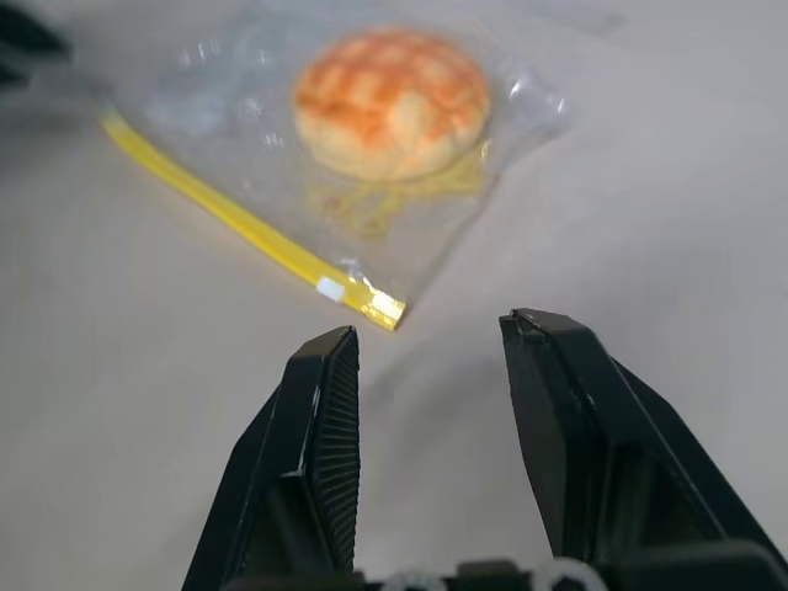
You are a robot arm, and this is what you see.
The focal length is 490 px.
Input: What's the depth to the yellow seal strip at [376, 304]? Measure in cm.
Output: 18.3 cm.
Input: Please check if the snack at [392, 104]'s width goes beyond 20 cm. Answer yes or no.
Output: No.
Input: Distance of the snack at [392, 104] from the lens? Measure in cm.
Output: 22.4 cm.
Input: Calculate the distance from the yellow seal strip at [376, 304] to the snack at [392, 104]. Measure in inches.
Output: 4.0 in.
